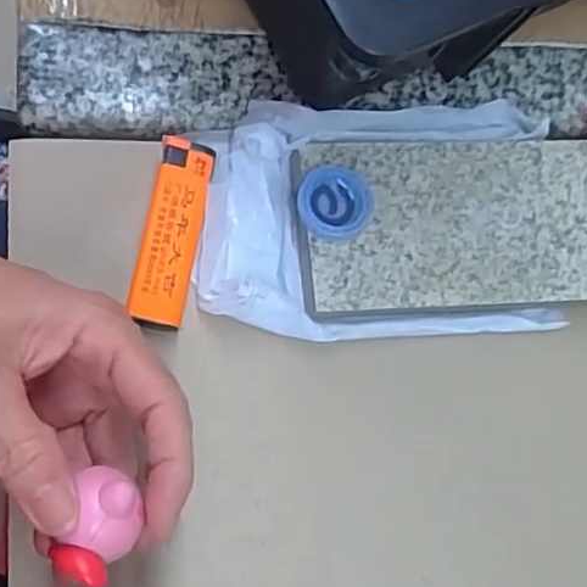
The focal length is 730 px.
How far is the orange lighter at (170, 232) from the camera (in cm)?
30.7
